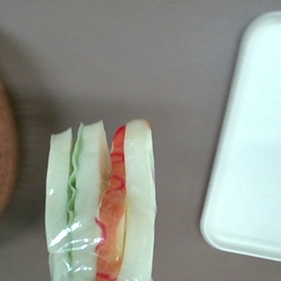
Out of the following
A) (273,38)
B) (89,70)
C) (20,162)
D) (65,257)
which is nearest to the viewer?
(65,257)

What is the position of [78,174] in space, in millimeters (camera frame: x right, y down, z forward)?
(-26, 14, 141)

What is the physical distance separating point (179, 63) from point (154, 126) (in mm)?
74

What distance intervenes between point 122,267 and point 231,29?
0.999 ft

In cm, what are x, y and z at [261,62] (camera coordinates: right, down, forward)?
(12.8, -8.3, 35.8)

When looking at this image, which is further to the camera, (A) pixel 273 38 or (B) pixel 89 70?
(B) pixel 89 70

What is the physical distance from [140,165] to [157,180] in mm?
259

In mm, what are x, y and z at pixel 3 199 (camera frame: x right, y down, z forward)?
(-149, 65, 365)

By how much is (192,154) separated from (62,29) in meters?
0.201

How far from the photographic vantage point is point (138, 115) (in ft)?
1.264

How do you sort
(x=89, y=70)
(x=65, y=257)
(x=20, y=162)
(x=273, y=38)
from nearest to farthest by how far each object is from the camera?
(x=65, y=257) → (x=273, y=38) → (x=89, y=70) → (x=20, y=162)

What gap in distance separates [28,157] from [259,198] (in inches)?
10.99

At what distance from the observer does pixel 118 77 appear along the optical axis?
0.380 meters

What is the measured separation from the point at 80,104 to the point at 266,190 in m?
0.236

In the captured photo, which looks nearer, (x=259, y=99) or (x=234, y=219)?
(x=259, y=99)

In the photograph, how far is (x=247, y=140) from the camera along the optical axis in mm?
375

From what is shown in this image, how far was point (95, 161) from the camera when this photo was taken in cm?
14.3

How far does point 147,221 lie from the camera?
130mm

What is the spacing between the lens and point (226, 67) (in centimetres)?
36.5

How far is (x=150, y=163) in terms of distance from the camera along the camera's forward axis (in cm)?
14.4

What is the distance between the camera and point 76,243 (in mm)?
126

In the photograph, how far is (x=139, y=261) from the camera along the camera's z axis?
0.404ft

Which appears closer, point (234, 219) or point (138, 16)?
point (138, 16)
